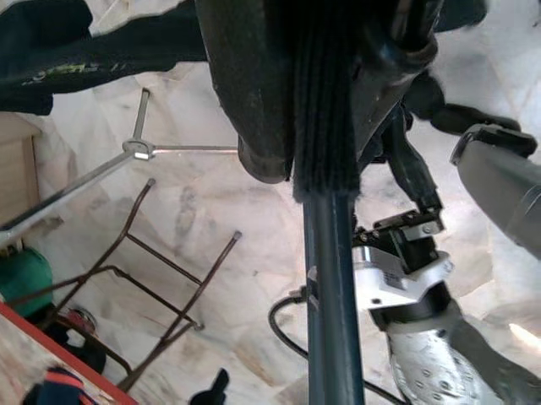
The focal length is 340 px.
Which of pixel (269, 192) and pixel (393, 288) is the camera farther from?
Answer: pixel (269, 192)
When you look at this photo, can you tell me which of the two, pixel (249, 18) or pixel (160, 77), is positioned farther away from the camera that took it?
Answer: pixel (160, 77)
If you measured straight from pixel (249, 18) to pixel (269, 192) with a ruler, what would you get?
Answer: 42.0 in
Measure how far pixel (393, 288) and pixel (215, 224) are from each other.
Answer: 43.4 in
